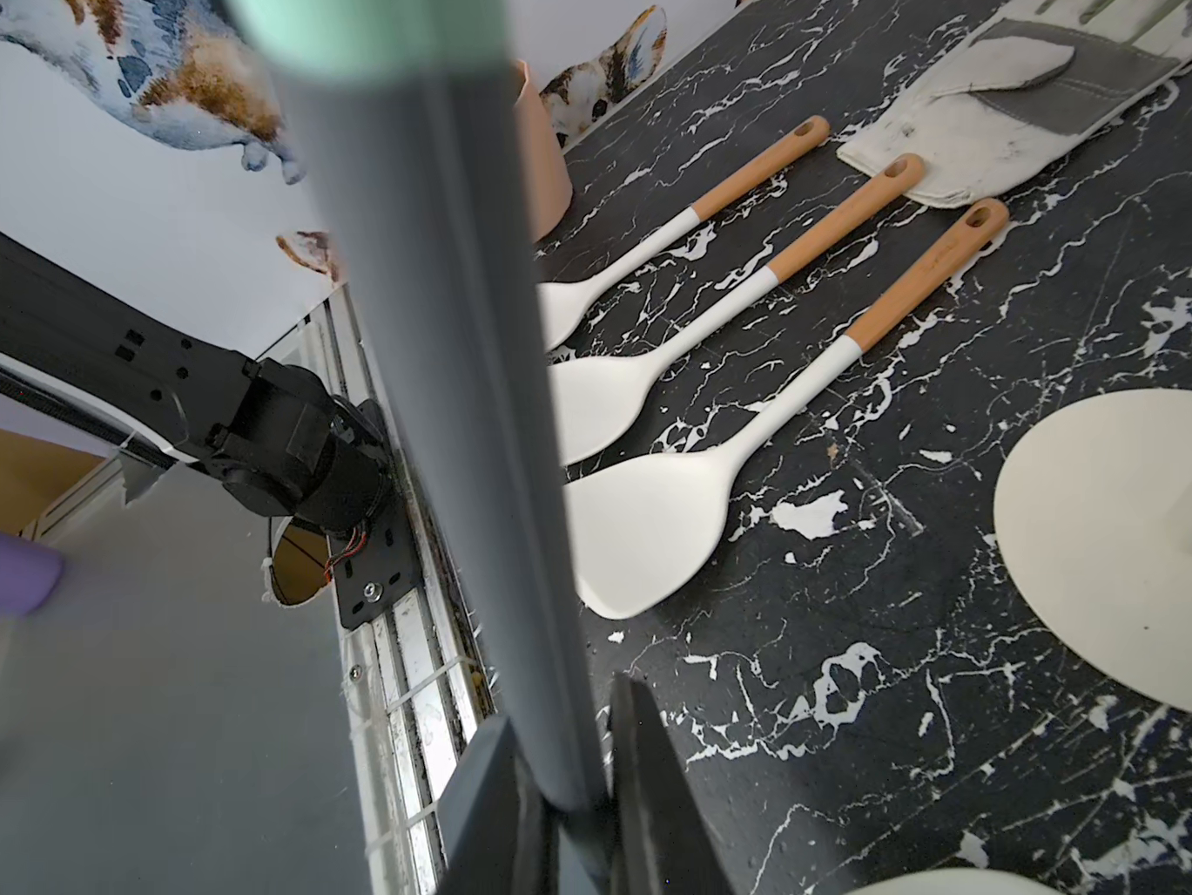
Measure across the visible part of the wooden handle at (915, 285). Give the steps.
Real size ≈ 12.0 cm
Opposite edges: (856, 343), (1002, 202)
Size in pixels = sqrt((1002 - 856)^2 + (343 - 202)^2) = 203 px
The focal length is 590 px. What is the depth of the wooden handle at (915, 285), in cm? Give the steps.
Distance = focal length * real size / size in pixels = 590 * 12.0 / 203 = 34.9 cm
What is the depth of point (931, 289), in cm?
36.1
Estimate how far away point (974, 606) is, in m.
0.28
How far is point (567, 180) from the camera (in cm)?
58.2
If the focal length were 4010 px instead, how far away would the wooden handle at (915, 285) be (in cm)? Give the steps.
Distance = focal length * real size / size in pixels = 4010 * 12.0 / 203 = 237.0 cm
